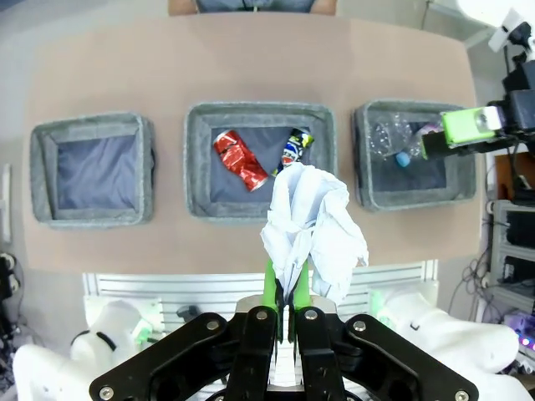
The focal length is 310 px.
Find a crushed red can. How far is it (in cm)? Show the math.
Location: (238, 159)
Endpoints: (219, 134), (260, 186)
Apparent size = √((260 - 219)² + (186 - 134)²) = 66 px
Real size ≈ 12.8 cm
Depth = focal length · real size / apparent size = 310 · 12.8 / 66 = 60.1 cm
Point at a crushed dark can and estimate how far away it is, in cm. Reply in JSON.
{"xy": [302, 139], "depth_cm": 58.5}
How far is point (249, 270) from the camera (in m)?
0.642
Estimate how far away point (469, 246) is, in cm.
68.4
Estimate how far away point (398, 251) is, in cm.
66.7
